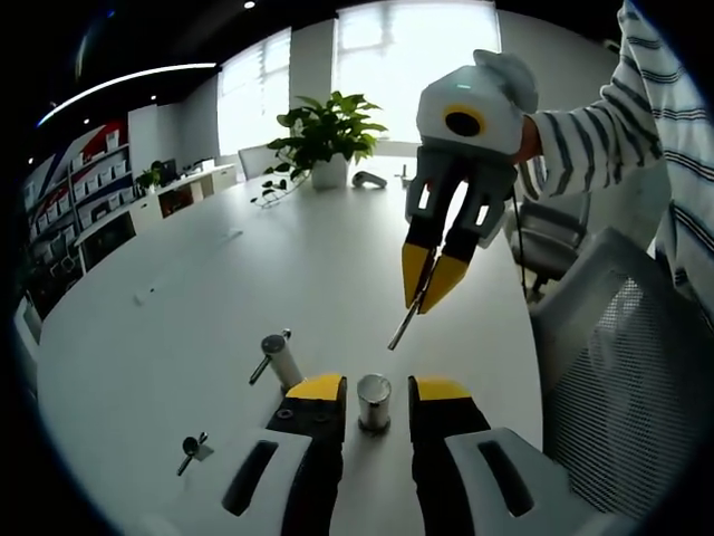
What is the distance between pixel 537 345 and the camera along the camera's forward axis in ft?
0.776

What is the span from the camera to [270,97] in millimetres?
2322

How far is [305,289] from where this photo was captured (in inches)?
12.17

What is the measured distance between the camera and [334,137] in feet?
2.197

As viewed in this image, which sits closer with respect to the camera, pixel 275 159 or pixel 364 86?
pixel 275 159

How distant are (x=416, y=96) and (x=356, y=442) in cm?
253.0

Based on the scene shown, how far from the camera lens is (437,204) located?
16.8 cm

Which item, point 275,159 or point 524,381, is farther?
point 275,159

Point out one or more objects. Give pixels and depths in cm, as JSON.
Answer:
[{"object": "bare metal pin", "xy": [374, 403], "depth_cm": 12.0}]

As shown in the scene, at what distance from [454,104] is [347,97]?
69.9cm

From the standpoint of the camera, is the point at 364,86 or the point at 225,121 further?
the point at 225,121

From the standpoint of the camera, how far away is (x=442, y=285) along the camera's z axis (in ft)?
0.523

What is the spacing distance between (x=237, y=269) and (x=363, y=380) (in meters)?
0.317

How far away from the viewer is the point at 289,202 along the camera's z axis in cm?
65.6

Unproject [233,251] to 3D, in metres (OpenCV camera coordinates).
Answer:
(-0.272, -0.041, 0.402)

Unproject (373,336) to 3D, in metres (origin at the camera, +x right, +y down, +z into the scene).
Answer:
(0.000, 0.067, 0.243)

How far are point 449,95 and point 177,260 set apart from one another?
541 millimetres

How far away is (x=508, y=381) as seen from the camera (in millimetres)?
187
